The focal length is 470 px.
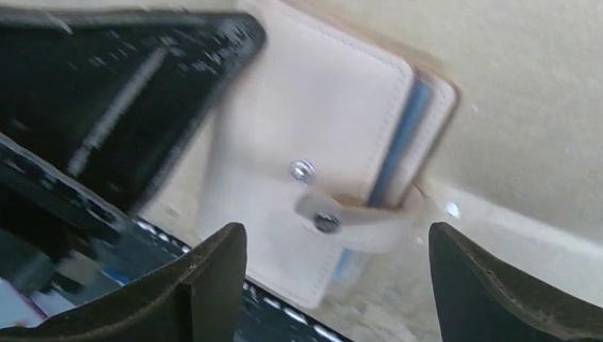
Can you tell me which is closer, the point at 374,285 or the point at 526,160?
the point at 526,160

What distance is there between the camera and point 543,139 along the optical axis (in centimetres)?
13.9

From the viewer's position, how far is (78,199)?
130mm

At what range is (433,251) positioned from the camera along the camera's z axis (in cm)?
14.1

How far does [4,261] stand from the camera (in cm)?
11.4

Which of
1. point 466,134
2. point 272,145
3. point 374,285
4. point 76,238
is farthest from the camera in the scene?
point 374,285

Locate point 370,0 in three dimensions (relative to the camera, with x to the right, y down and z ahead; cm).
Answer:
(2.3, -5.6, 15.3)

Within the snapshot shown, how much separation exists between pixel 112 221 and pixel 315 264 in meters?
0.09

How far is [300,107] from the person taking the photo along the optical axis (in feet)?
0.56

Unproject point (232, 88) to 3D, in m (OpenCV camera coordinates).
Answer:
(-0.026, -0.031, 0.181)

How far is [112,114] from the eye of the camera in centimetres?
14.0

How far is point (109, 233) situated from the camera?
0.449ft

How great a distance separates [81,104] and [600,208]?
158mm

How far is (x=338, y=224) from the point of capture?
174 millimetres

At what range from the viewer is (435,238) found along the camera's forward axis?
0.14 meters

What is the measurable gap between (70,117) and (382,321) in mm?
154

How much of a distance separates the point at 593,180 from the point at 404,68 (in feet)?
0.23

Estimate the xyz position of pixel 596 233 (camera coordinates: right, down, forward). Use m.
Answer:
(0.095, 0.020, 0.141)

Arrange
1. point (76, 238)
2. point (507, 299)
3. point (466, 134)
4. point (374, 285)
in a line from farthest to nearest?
point (374, 285) > point (466, 134) > point (76, 238) > point (507, 299)

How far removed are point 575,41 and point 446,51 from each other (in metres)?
0.04

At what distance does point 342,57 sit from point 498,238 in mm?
85

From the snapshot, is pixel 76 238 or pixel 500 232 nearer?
pixel 76 238

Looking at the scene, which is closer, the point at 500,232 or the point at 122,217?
the point at 122,217
